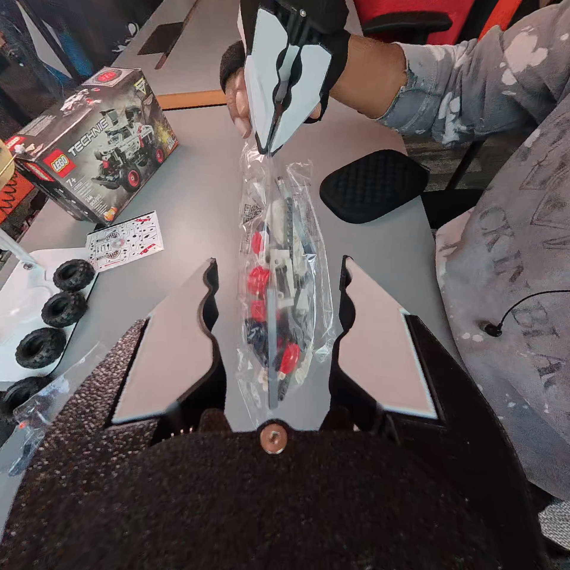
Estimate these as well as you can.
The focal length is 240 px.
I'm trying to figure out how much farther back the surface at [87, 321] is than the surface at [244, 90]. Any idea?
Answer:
roughly 0.171 m
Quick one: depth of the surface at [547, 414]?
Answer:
roughly 0.210 m
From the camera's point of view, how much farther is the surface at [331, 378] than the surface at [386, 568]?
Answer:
roughly 0.047 m
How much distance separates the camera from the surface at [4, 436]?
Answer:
roughly 0.305 m
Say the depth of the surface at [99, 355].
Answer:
roughly 0.342 m
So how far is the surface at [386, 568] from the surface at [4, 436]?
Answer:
roughly 0.483 m
